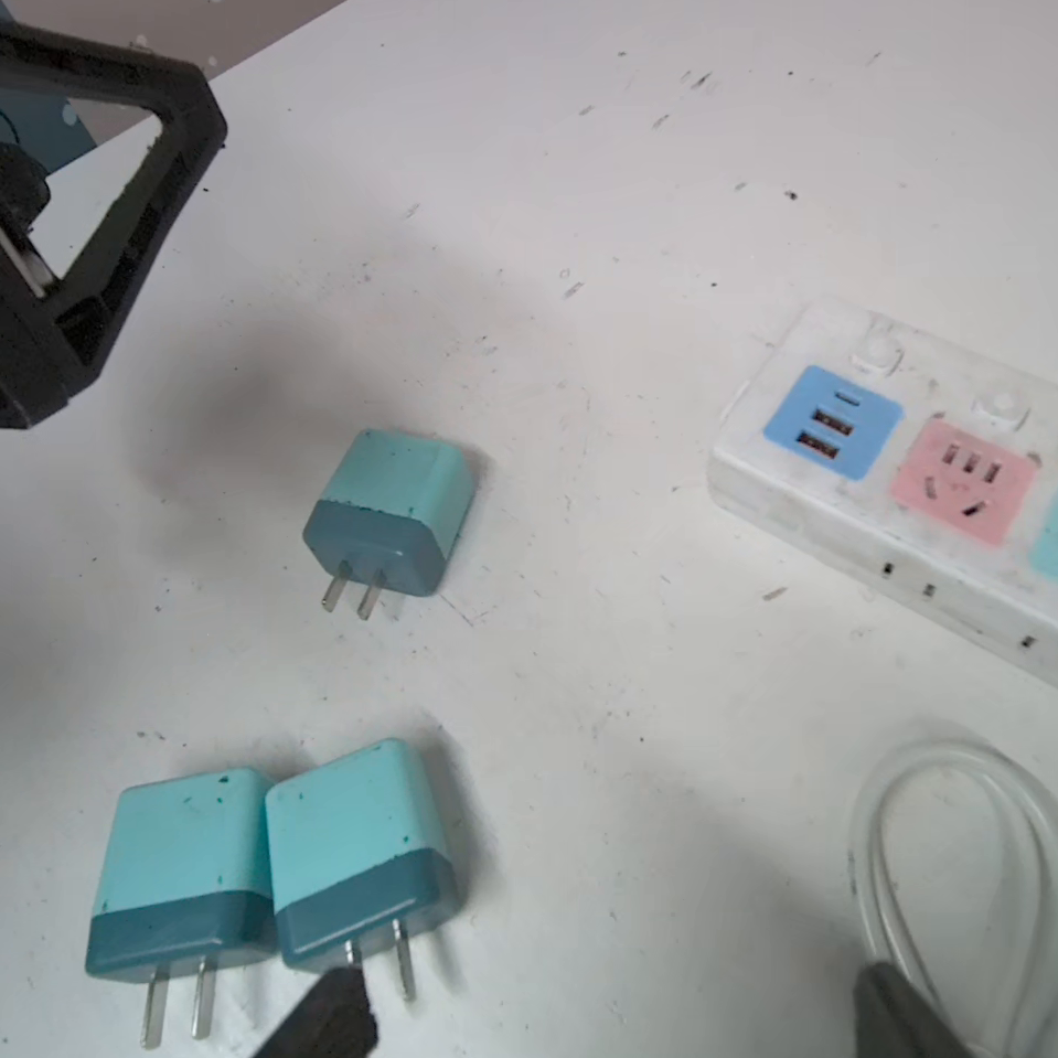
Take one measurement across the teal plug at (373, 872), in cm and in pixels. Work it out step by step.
Actual size: about 4.5 cm
Endpoints: (272, 883), (452, 865)
Size in pixels = sqrt((452 - 272)^2 + (883 - 865)^2) = 181 px
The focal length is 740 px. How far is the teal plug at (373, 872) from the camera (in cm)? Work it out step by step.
Distance from the camera = focal length * actual size / size in pixels = 740 * 4.5 / 181 = 18.4 cm
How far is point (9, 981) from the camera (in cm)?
20.8
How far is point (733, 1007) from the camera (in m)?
0.190
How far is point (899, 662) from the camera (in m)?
0.229
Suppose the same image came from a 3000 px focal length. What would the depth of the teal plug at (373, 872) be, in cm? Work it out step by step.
Distance from the camera = focal length * actual size / size in pixels = 3000 * 4.5 / 181 = 74.6 cm
